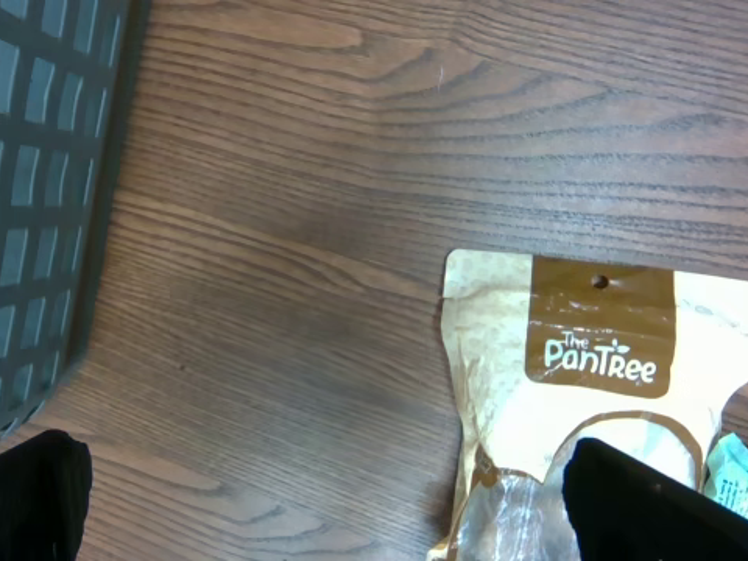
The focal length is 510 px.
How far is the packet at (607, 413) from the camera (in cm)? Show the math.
True span ≈ 13.2 cm
Edges: (456, 405), (721, 420)
Apparent span = sqrt((721 - 456)^2 + (420 - 405)^2) = 265 px
Distance from the camera = focal length * true span / apparent span = 510 * 13.2 / 265 = 25.4 cm
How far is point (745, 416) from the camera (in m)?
0.260
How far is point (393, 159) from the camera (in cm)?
28.1
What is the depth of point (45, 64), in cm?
20.9
